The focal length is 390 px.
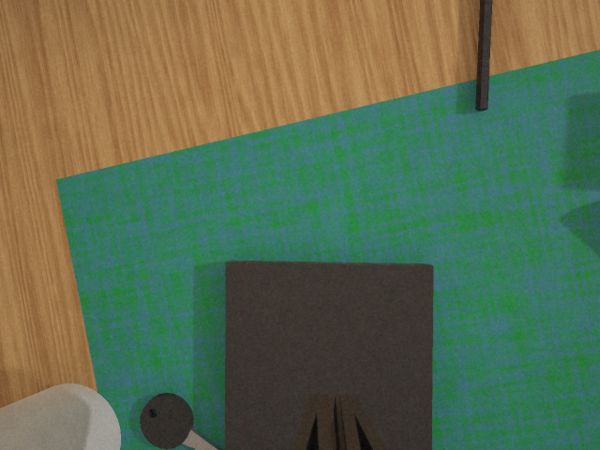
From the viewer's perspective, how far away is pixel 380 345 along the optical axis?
149 millimetres

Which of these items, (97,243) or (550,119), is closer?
(550,119)

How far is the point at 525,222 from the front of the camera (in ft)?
0.491

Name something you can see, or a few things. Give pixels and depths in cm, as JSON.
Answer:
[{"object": "hex key", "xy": [484, 54], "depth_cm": 14.7}, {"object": "tile", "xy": [327, 348], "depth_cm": 15.1}]

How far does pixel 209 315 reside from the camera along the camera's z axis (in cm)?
16.4

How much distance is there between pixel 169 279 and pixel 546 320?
15.2cm

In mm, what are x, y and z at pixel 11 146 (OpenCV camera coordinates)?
(-129, -35, 174)

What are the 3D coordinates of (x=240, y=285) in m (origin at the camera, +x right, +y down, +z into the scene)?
(-0.024, 0.024, 0.155)

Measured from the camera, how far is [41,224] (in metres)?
0.173

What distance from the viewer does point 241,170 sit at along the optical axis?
0.162 m

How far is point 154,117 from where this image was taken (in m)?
0.167

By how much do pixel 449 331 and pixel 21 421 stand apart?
0.159 m

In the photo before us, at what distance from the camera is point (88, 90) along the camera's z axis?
0.170m

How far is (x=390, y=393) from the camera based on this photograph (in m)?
0.148

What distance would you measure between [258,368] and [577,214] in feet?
0.449

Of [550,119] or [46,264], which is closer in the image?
[550,119]

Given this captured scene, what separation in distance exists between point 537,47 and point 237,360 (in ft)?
0.553

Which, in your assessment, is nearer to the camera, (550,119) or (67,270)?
(550,119)
